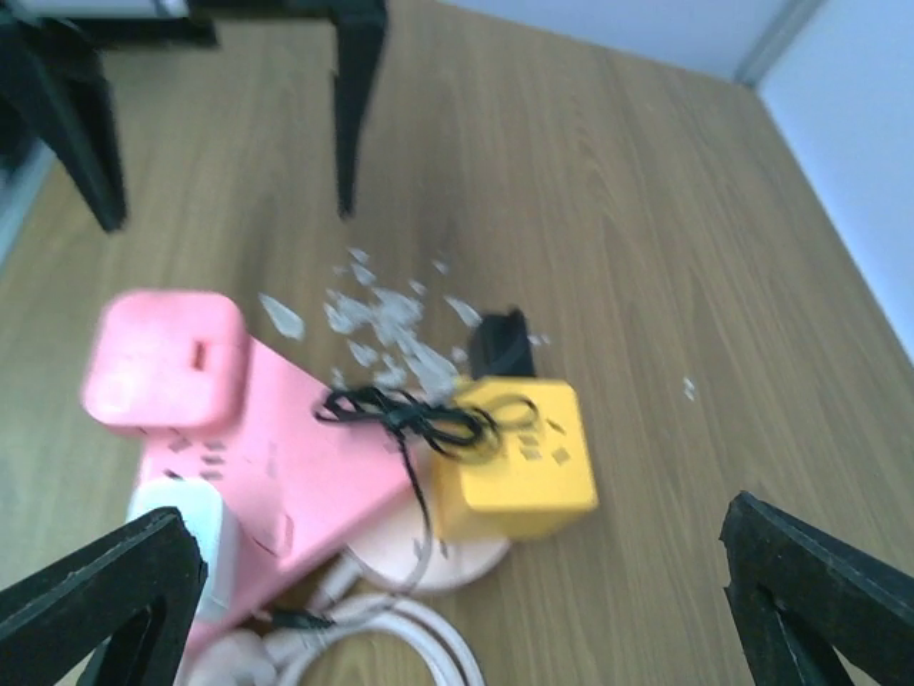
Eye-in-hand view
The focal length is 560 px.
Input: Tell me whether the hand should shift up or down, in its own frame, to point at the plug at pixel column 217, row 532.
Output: down
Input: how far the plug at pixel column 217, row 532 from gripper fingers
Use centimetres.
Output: 12.3 cm
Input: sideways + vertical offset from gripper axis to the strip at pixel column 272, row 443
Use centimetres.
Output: 8.2 cm left, 7.4 cm down
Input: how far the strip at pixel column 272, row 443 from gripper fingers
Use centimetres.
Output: 16.8 cm
